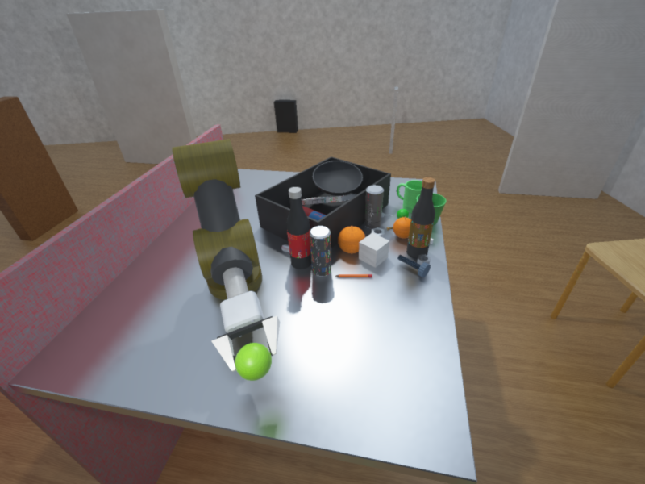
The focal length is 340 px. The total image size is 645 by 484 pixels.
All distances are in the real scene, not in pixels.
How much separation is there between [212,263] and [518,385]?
1440 millimetres

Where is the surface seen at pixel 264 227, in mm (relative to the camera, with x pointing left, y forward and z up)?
(188, 1102, 49)

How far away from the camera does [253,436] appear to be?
1.940 feet

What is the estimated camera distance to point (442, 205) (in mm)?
1042

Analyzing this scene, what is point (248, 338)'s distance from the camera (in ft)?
2.484

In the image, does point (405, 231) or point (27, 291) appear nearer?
point (27, 291)

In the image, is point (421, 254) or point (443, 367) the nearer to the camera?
point (443, 367)

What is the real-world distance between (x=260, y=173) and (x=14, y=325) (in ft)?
3.215

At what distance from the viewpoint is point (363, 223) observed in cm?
111.7

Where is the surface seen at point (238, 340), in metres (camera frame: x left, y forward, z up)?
(0.188, 0.753, -0.220)

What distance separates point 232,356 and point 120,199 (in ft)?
2.022

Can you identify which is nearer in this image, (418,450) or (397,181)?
(418,450)

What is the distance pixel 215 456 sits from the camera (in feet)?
4.176

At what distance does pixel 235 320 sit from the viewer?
0.604 metres

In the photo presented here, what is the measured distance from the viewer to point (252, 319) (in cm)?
60.6

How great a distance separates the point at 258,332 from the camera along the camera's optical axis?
76.9 cm

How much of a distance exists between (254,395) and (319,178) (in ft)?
2.360
